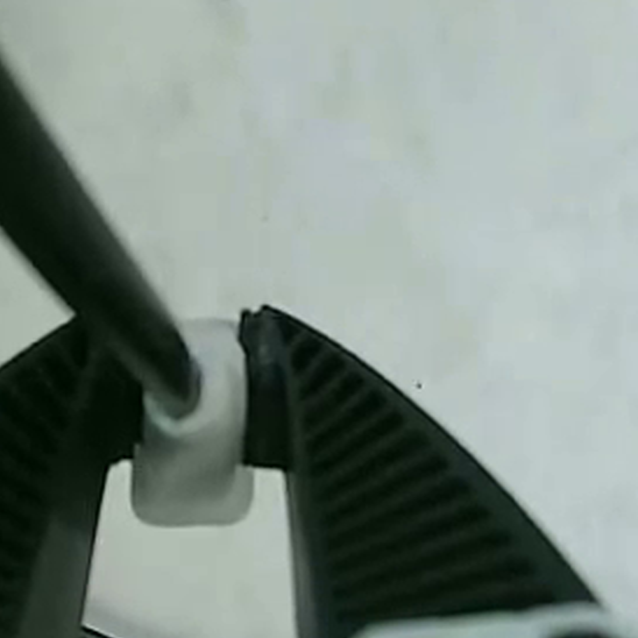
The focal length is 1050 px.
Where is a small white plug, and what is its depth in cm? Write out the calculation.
Pixel: (189, 459)
Edges: (143, 423), (245, 423)
Size in the image = 245 − 143 = 102 px
True size ≈ 1.2 cm
Distance from the camera = focal length × true size / size in the image = 1050 × 1.2 / 102 = 12.4 cm
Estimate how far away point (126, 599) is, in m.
0.23
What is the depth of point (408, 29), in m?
0.20
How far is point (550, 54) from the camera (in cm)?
20.3
